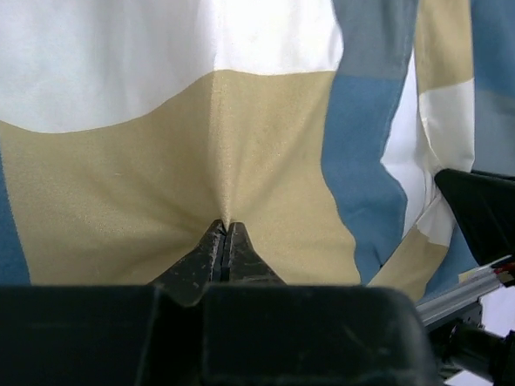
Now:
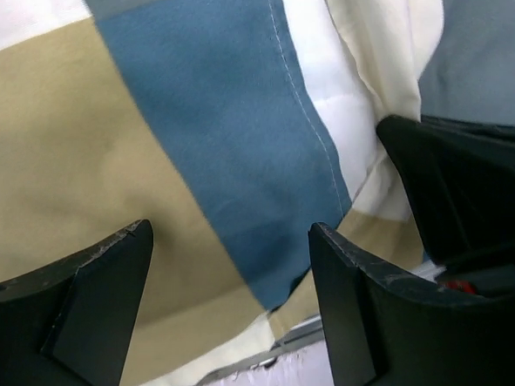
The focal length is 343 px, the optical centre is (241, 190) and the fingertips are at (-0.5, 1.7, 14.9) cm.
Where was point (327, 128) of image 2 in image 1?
[398, 182]
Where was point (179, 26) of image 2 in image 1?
[359, 96]
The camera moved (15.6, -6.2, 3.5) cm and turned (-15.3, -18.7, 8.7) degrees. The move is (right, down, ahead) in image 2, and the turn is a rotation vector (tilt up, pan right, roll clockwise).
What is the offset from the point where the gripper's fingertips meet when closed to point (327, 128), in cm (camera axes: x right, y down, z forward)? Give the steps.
Same point in image 1: (398, 182)
Lens distortion: small
Corrected for the turn = (398, 182) rotated by (15.3, 18.7, -8.7) degrees = (569, 30)
Parallax in x = 569 - 327 = 242 px
Pixels from centre = 569 - 241 = 328 px
Depth = (focal length * move right - pixels from centre * move ahead) / parallax = (343 * 15.6 - 328 * 3.5) / 242 = (5350.8 - 1148) / 242 = 4202.8 / 242 = 17.4 cm
Right of the camera = (x - centre x) * depth / focal length = (327 - 241) * 17.4 / 343 = 4.4 cm
Down from the camera = (y - centre y) * depth / focal length = (128 - 190) * 17.4 / 343 = -3.1 cm
From the fingertips = (right, down, depth) - fingertips = (4.4, -3.1, 17.4) - (-0.5, 1.7, 14.9) = (4.9, -4.8, 2.5) cm
Between the fingers? no
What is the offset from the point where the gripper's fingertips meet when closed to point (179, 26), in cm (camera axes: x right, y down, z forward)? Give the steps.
Same point in image 1: (359, 96)
Lens distortion: small
Corrected for the turn = (359, 96) rotated by (15.3, 18.7, -8.7) degrees = (506, -81)
Parallax in x = 506 - 179 = 327 px
Pixels from centre = 506 - 241 = 265 px
Depth = (focal length * move right - pixels from centre * move ahead) / parallax = (343 * 15.6 - 265 * 3.5) / 327 = (5350.8 - 927.5) / 327 = 4423.3 / 327 = 13.5 cm
Right of the camera = (x - centre x) * depth / focal length = (179 - 241) * 13.5 / 343 = -2.4 cm
Down from the camera = (y - centre y) * depth / focal length = (26 - 190) * 13.5 / 343 = -6.5 cm
From the fingertips = (right, down, depth) - fingertips = (-2.4, -6.5, 13.5) - (-0.5, 1.7, 14.9) = (-1.9, -8.2, -1.4) cm
Between the fingers? no
